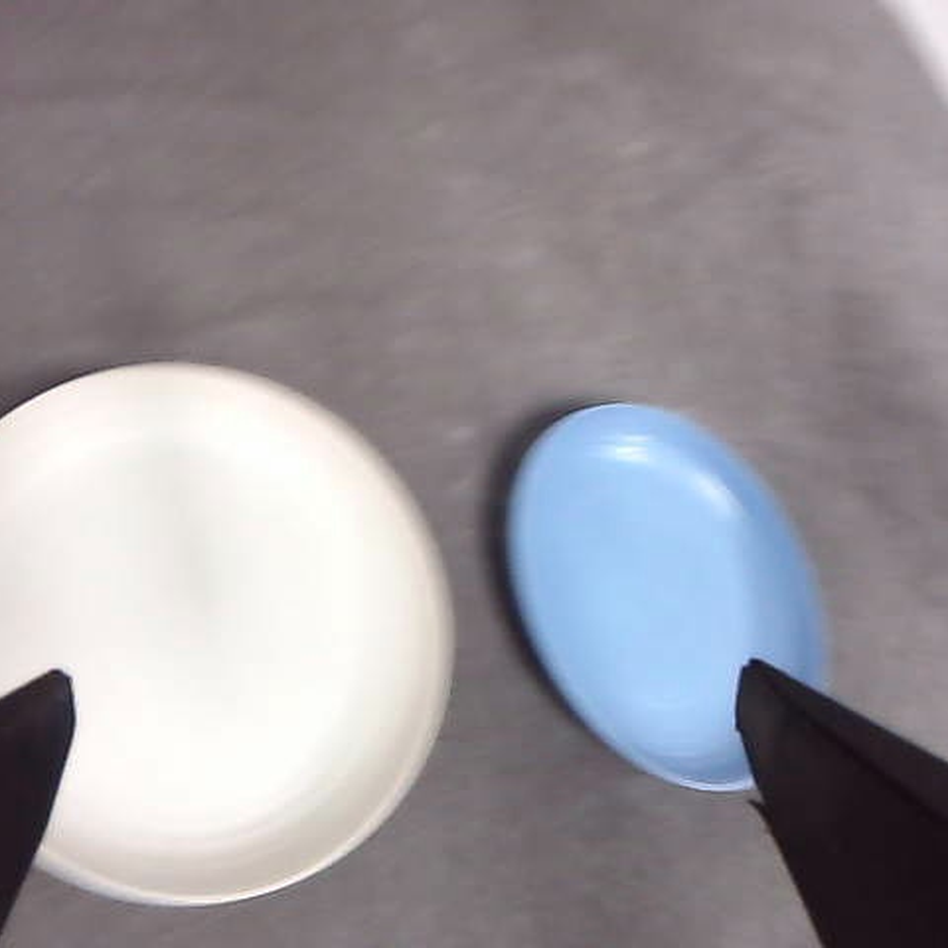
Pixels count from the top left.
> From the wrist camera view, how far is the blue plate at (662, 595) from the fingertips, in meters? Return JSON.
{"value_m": 0.378}
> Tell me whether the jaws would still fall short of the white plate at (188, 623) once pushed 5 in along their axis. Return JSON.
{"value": true}
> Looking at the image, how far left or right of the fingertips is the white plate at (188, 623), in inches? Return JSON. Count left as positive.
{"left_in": 3.5}
